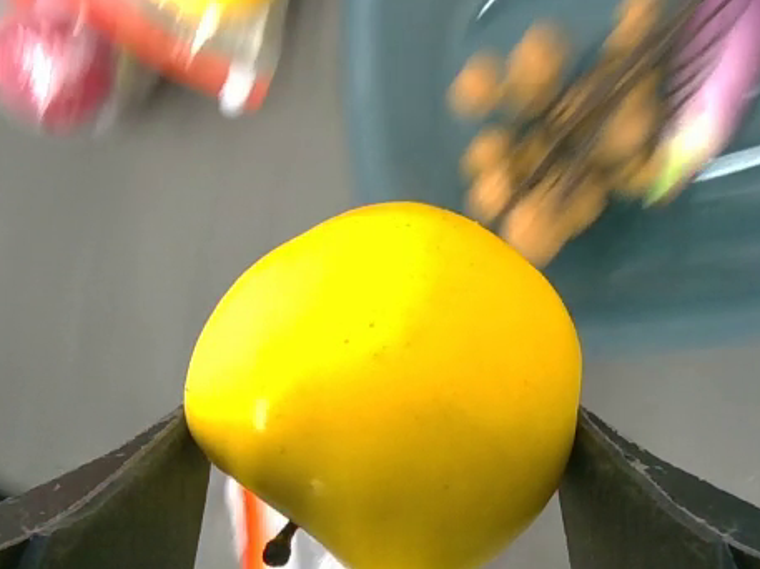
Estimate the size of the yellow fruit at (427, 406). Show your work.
Physical size ≈ 7.1 cm
Edge pixels: (250, 268), (548, 500)
Size in pixels = √((548 - 250)² + (500 - 268)²) = 378 px
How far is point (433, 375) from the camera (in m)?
0.108
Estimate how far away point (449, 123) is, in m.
0.375
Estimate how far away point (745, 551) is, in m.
0.070
